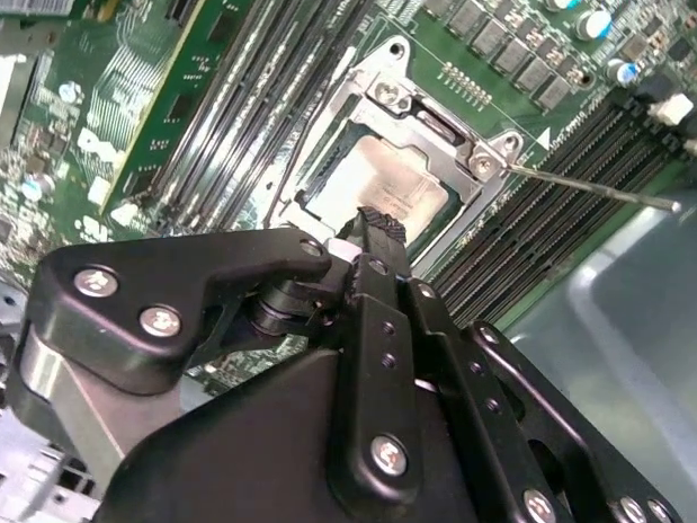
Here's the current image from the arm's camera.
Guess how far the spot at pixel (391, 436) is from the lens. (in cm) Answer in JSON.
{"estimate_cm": 6.6}
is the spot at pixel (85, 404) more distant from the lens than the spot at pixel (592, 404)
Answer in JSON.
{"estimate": false}
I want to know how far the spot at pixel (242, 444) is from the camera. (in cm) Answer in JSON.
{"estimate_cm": 6.1}
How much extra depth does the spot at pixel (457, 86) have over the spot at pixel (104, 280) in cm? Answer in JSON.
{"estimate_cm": 9.4}
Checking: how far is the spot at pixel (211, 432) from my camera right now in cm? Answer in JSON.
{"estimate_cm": 6.0}
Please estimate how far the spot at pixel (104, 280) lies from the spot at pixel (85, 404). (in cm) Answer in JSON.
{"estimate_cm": 1.9}
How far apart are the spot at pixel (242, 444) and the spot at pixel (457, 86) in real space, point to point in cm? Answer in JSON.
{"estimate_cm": 14.6}
